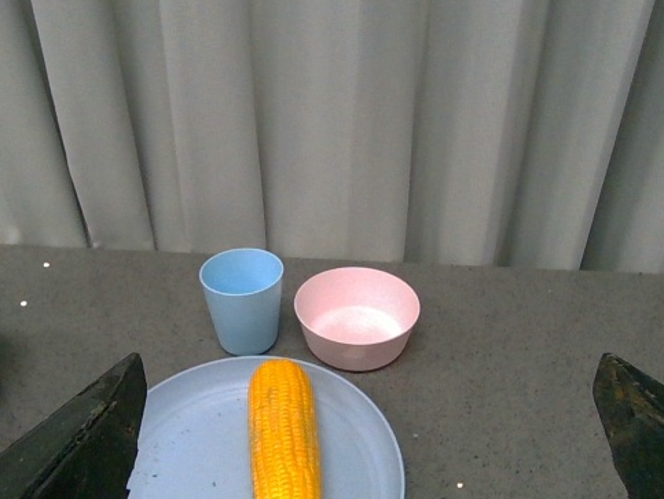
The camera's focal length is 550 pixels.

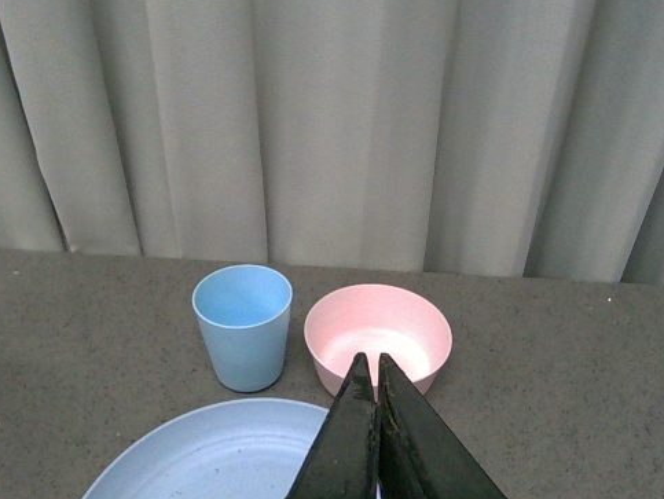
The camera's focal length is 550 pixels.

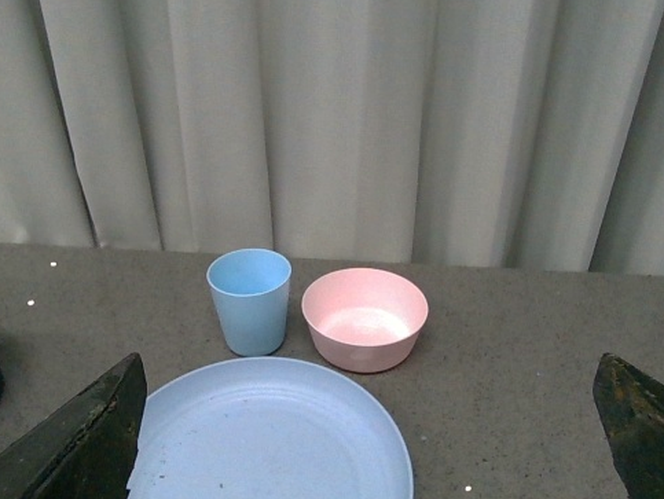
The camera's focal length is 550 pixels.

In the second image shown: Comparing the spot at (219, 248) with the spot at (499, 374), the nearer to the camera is the spot at (499, 374).
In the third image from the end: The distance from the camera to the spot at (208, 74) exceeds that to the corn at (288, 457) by 186 millimeters.
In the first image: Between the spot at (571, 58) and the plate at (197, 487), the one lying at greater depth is the spot at (571, 58).
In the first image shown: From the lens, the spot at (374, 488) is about 397 millimeters away.
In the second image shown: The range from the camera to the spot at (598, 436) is 427 millimeters.
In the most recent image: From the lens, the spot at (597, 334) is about 566 millimeters away.
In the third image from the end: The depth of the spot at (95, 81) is 561 millimeters.
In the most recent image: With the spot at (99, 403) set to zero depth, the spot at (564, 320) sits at 504 millimeters.
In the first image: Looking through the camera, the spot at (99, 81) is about 564 millimeters away.
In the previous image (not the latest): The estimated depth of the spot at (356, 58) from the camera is 471 millimeters.
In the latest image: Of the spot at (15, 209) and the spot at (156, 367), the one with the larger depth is the spot at (15, 209).
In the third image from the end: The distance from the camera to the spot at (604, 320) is 589 millimeters.
